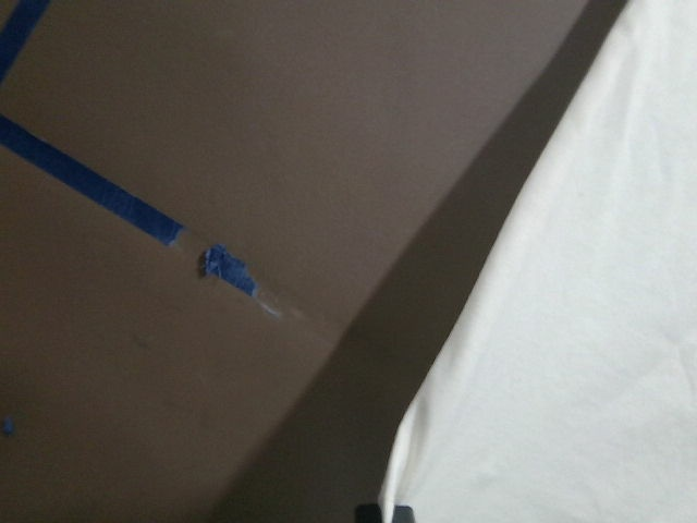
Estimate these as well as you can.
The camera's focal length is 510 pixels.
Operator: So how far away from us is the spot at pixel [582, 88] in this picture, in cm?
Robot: 20.5 cm
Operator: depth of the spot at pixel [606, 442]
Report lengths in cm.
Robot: 21.0 cm
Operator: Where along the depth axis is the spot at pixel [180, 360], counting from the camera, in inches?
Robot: 8.0 in
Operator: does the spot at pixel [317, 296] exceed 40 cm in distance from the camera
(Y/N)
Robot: N
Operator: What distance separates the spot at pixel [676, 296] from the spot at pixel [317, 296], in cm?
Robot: 14.9 cm
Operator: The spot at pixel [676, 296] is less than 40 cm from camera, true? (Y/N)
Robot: Y
